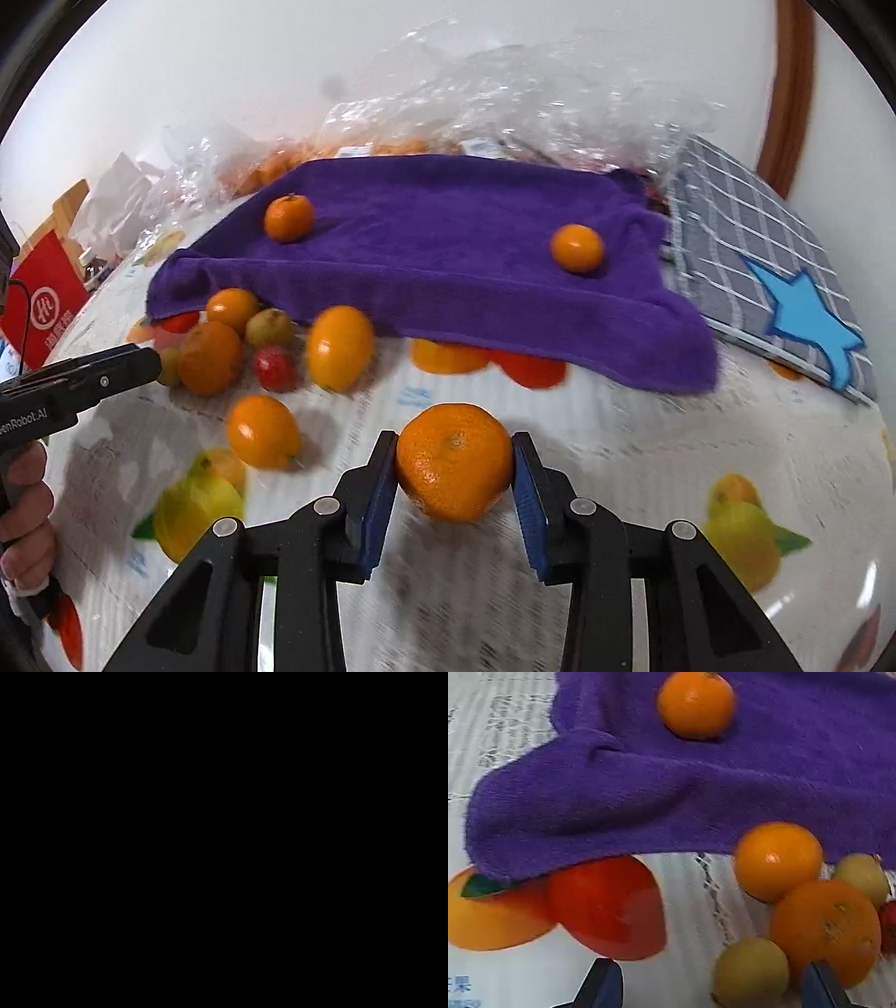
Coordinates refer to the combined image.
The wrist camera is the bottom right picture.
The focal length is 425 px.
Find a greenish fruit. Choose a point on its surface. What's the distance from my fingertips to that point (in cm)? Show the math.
Where the fingertips would meet: pixel (711, 969), depth ≈ 13.1 cm
Greenish fruit: pixel (750, 974), depth ≈ 12.4 cm
Forward = object depth - fingertip depth = 12.4 - 13.1 = -0.7 cm
Right of the fingertips ≈ 1.2 cm
Down from the fingertips ≈ 0.0 cm
Straight-line distance = √(forward² + right² + down²) = √((-0.7)² + 1.2² + 0.0²) = 1.4 cm
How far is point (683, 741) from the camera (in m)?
0.225
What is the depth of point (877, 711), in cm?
35.3
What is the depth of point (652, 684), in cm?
26.2
